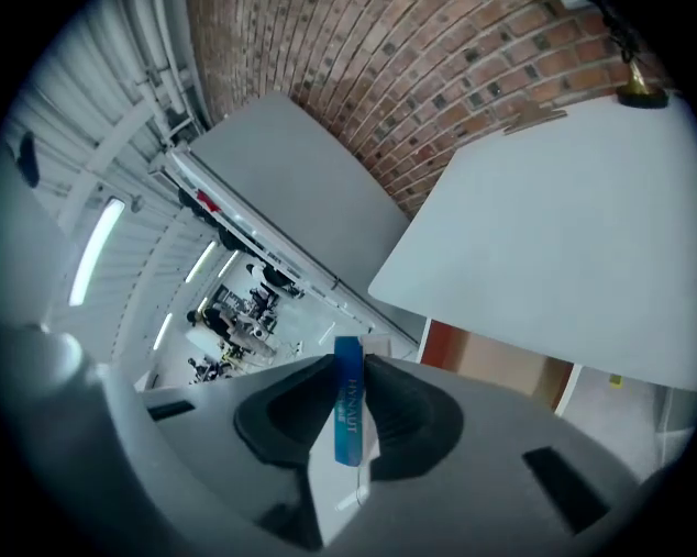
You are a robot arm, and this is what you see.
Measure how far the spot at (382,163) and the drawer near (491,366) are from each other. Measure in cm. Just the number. 86.3
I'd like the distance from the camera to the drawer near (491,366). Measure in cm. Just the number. 26.2
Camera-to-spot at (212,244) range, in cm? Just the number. 324.1
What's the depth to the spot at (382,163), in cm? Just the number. 67.9
